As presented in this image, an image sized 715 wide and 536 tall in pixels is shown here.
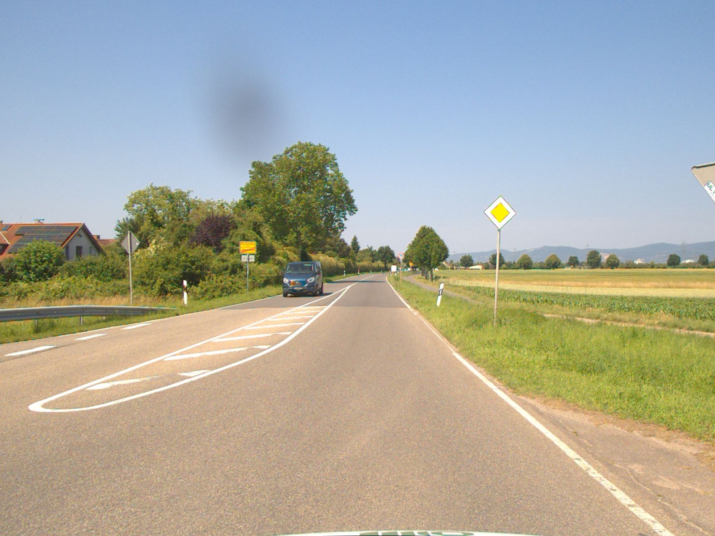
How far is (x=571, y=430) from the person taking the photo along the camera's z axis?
686 centimetres

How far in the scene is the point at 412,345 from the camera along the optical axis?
14665 mm

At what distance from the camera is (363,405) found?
794 centimetres

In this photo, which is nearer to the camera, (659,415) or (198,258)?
(659,415)

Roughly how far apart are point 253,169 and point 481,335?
224 ft

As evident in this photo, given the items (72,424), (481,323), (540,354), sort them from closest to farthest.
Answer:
(72,424), (540,354), (481,323)

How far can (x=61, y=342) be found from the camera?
16616 millimetres

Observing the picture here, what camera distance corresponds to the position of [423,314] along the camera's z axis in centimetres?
2461

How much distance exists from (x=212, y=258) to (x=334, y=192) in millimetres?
23987

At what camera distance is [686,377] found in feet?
34.4

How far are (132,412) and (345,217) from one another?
236ft

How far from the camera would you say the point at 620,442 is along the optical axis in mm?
6469

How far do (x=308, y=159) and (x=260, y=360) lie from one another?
65.9 meters

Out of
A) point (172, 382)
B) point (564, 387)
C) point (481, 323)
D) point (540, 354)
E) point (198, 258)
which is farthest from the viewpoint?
point (198, 258)

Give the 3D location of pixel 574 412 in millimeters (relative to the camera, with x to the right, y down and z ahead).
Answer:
(2328, 1480, 7702)

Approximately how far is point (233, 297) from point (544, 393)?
100 feet

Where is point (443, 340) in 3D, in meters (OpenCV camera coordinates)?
(1.87, 1.51, 15.70)

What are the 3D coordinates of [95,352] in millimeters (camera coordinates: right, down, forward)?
(-5099, 1566, 14221)

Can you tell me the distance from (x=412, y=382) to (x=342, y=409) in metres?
2.18

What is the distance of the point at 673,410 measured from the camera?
746 centimetres

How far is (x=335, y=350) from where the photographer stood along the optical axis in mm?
13425

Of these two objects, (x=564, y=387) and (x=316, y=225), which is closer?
(x=564, y=387)

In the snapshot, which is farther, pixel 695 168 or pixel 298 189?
pixel 298 189
